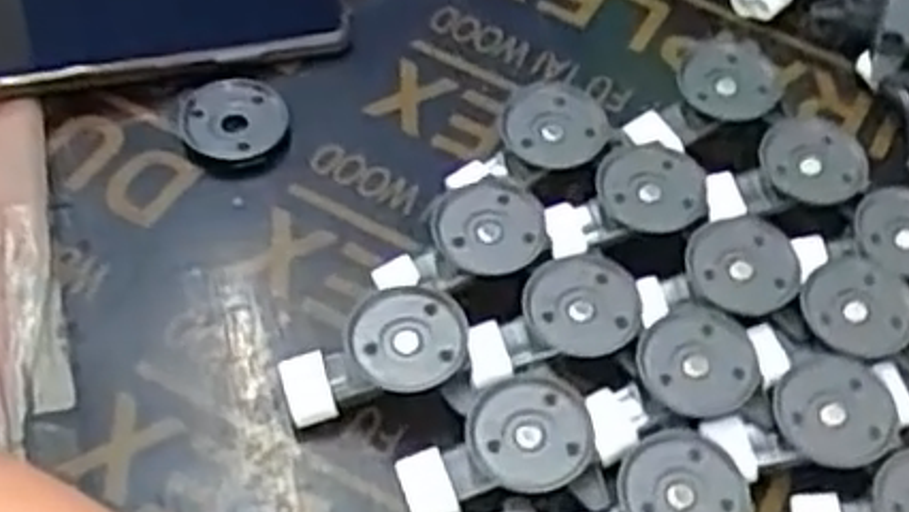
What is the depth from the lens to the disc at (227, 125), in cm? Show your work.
Edge pixels: (177, 125), (291, 125)
Actual span across the view ~ 4.7 cm
Span in the image = 291 - 177 = 114 px
Focal length ~ 1240 px
Distance from the camera = focal length * actual span / span in the image = 1240 * 4.7 / 114 = 51.1 cm
